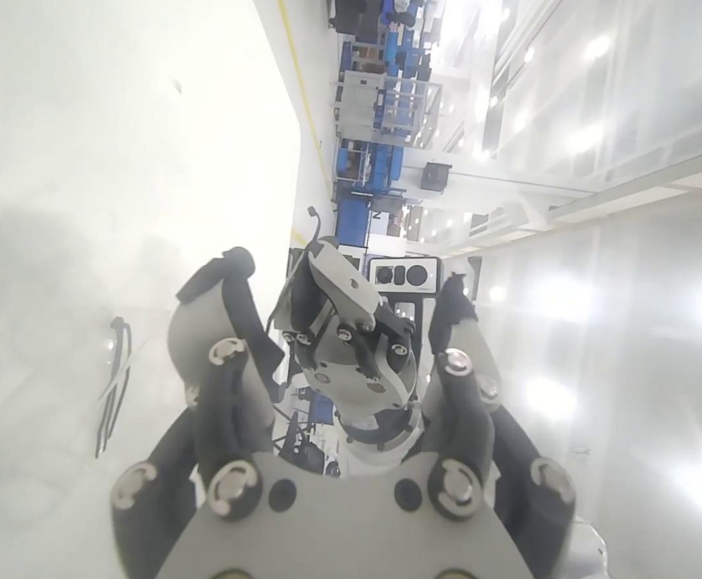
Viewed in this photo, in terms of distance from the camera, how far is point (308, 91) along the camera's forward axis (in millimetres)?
3015

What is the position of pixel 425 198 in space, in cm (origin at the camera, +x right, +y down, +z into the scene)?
(146.9, -177.8, 567.0)

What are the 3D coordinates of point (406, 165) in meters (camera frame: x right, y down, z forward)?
(1.052, -2.367, 5.494)

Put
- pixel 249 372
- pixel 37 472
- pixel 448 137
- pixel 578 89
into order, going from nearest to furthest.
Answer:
pixel 249 372 → pixel 37 472 → pixel 578 89 → pixel 448 137

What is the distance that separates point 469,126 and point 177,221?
6.551 m

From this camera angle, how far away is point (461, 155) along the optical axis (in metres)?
5.431

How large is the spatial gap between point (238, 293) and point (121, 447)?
0.729 feet

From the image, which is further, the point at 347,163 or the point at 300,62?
the point at 347,163

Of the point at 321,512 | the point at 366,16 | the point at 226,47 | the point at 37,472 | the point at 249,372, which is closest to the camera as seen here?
the point at 321,512

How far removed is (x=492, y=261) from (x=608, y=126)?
2.806 metres

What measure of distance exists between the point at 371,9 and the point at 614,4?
12.168 ft

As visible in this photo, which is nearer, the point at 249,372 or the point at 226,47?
the point at 249,372

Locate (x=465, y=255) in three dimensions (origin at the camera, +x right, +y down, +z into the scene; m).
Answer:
(2.716, -0.820, 6.852)

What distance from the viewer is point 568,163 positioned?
479.5 centimetres

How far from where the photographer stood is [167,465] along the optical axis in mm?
72

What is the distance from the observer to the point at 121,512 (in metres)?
0.065

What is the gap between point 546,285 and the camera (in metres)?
5.194

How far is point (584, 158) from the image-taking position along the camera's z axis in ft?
15.227

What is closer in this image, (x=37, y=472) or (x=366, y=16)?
(x=37, y=472)

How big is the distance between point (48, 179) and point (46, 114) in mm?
33

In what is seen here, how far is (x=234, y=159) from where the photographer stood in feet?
1.211

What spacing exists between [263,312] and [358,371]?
17.48 inches

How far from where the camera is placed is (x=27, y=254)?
0.499 feet
